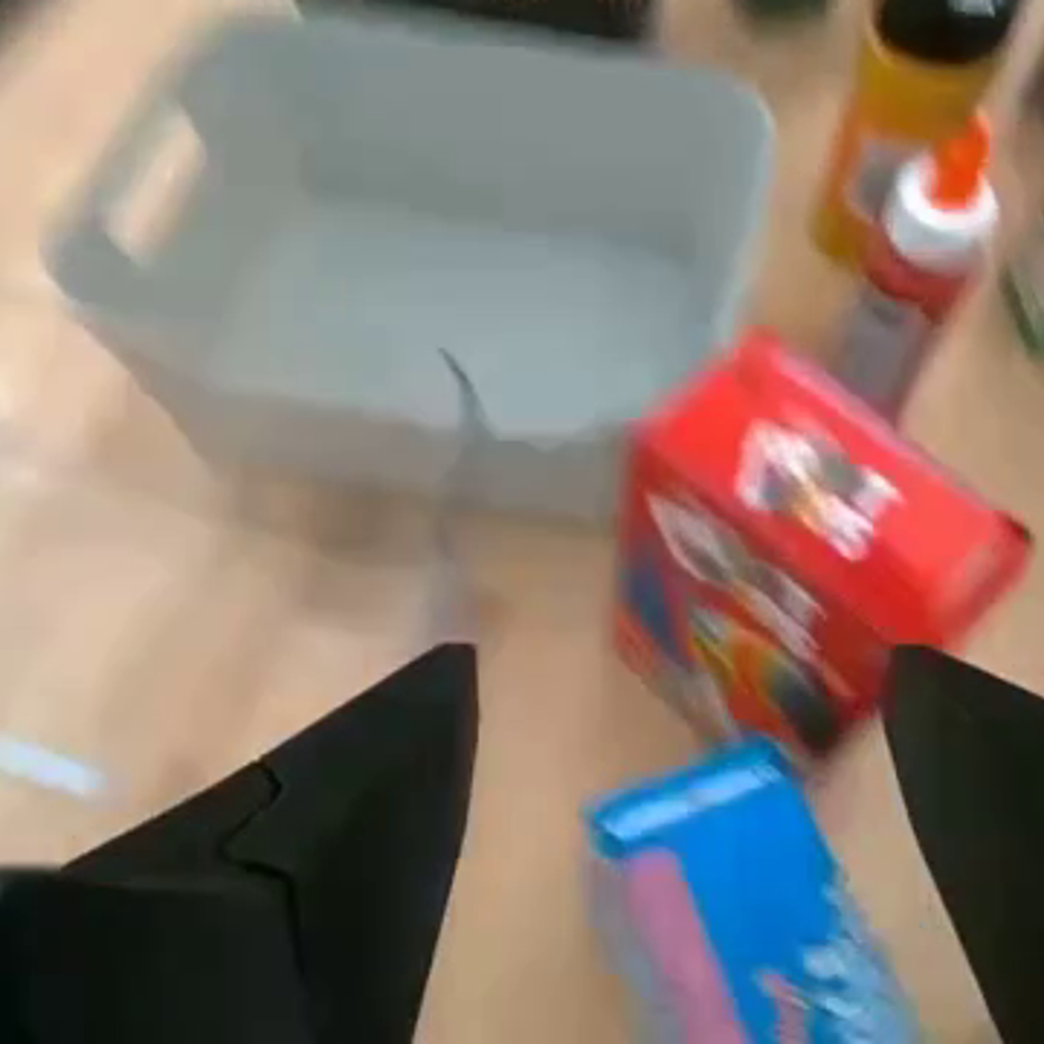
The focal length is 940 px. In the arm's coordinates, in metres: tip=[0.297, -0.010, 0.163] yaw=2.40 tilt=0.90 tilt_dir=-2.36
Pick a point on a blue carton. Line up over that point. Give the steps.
Blue carton: pixel (732, 926)
Where the gripper would land: (651, 800)
Error right in the image ≈ 0.011 m
Error up in the image ≈ -0.018 m
Image right, in the arm's axes = (cos(yaw), sin(yaw)) = (cos(2.40), sin(2.40)) = (-0.737, 0.675)
Image up, in the arm's axes = (-sin(yaw), cos(yaw)) = (-0.675, -0.737)
Move = error right × image right + error up × image up = 0.011 × (-0.737, 0.675) + (-0.018) × (-0.675, -0.737) = (0.004, 0.021) m
New position = tip + move = (0.297, -0.010) + (0.004, 0.021) = (0.301, 0.011) m
Length of the move = √(0.004² + 0.021²) = 0.021 m
Already lined up (within 0.02 m)? 0.021 ≥ 0.02, so no
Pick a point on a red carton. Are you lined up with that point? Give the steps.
Red carton: pixel (816, 552)
Where the gripper would land: (651, 800)
Error right in the image ≈ 0.033 m
Error up in the image ≈ 0.047 m
Image right, in the arm's axes = (cos(yaw), sin(yaw)) = (cos(2.40), sin(2.40)) = (-0.737, 0.675)
Image up, in the arm's axes = (-sin(yaw), cos(yaw)) = (-0.675, -0.737)
Move = error right × image right + error up × image up = 0.033 × (-0.737, 0.675) + 0.047 × (-0.675, -0.737) = (-0.056, -0.012) m
New position = tip + move = (0.297, -0.010) + (-0.056, -0.012) = (0.241, -0.022) m
Length of the move = √((-0.056)² + (-0.012)²) = 0.057 m
Lined up (within 0.02 m)? 0.057 ≥ 0.02, so no
